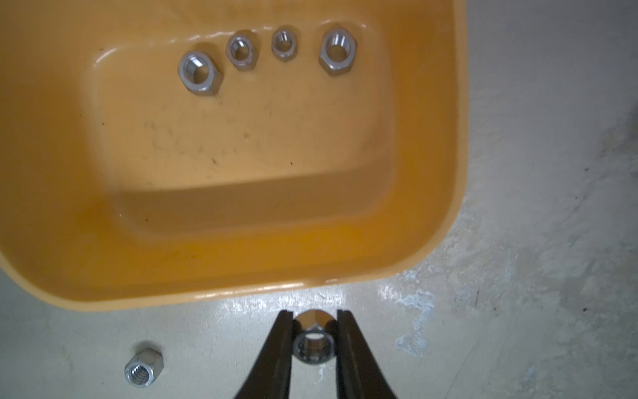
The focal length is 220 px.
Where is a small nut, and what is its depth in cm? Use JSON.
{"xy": [200, 75], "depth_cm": 16.1}
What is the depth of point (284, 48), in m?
0.16
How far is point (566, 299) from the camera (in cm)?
19.5
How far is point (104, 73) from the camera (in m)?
0.16
